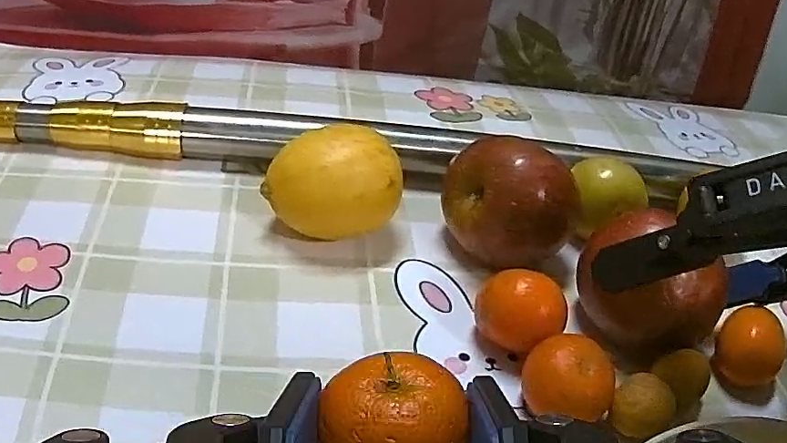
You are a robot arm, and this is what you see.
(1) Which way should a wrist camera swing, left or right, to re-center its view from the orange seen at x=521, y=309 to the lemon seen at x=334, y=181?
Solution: left
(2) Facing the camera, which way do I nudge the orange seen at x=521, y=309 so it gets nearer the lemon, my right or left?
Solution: right
